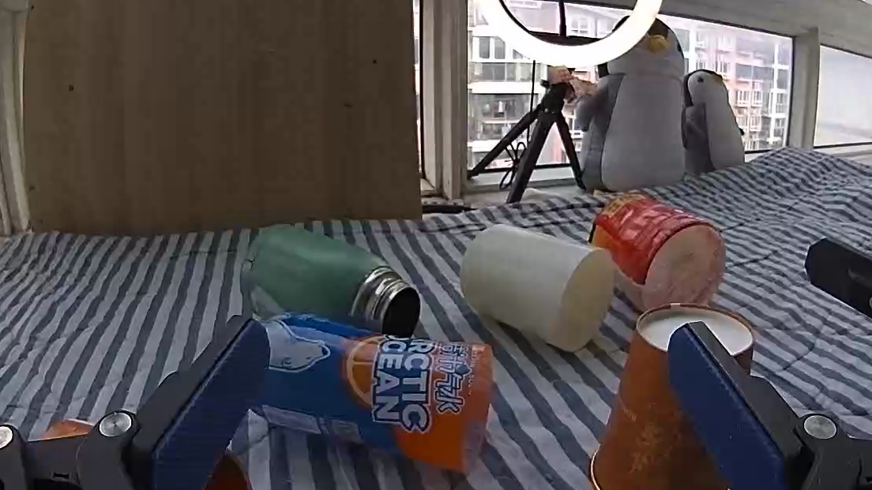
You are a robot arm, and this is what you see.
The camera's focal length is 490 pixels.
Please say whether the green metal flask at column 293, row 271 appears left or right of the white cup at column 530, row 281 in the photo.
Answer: Left
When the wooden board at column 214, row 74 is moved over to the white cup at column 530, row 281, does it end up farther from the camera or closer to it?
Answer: Closer
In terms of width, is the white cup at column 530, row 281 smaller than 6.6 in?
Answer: Yes
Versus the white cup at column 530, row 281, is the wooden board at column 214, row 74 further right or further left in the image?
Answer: Left
